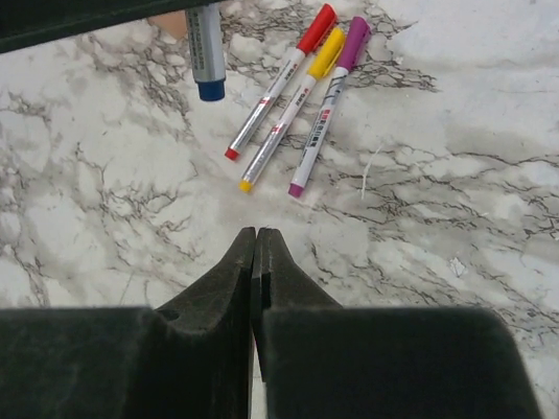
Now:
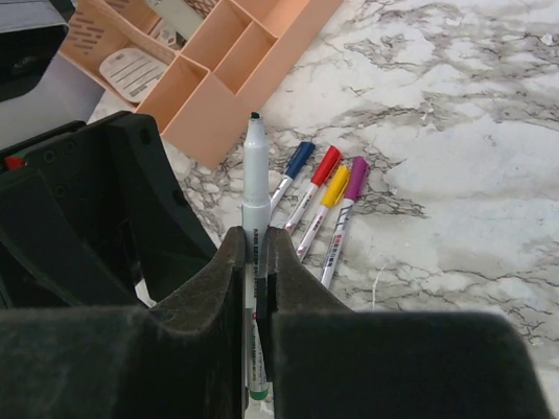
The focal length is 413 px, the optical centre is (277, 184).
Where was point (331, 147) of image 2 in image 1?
[325, 7]
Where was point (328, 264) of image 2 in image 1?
[311, 144]
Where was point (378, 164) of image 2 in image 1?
[382, 28]
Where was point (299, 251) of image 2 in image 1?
[277, 130]
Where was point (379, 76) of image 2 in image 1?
out of view
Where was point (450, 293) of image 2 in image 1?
[459, 179]
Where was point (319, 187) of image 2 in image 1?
[306, 56]
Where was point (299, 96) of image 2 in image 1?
out of view
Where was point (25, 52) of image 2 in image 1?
moved
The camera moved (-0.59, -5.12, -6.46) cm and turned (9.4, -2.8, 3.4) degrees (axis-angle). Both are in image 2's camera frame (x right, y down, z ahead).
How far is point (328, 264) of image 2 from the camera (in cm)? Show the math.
In image 1: (311, 144)
Lens distortion: small
Corrected for the turn = (311, 144) rotated by (-9.4, 2.8, -3.4) degrees = (331, 209)
Parallax in y = 209 - 264 = -55 px
Pixels from centre = 209 - 184 = 25 px
Depth = (focal length * move down - pixels from centre * move ahead) / parallax = (413 * (-5.12) - 25 * (-6.46)) / (-55) = (-2114.56 - (-161.5)) / (-55) = -1953.06 / (-55) = 35.5 cm
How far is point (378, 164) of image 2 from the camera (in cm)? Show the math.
In image 1: (382, 28)
Lens distortion: small
Corrected for the turn = (382, 28) rotated by (-9.4, 2.8, -3.4) degrees = (391, 94)
Parallax in y = 94 - 164 = -70 px
Pixels from centre = 94 - 184 = -90 px
Depth = (focal length * move down - pixels from centre * move ahead) / parallax = (413 * (-5.12) - (-90) * (-6.46)) / (-70) = (-2114.56 - 581.4) / (-70) = -2695.96 / (-70) = 38.5 cm
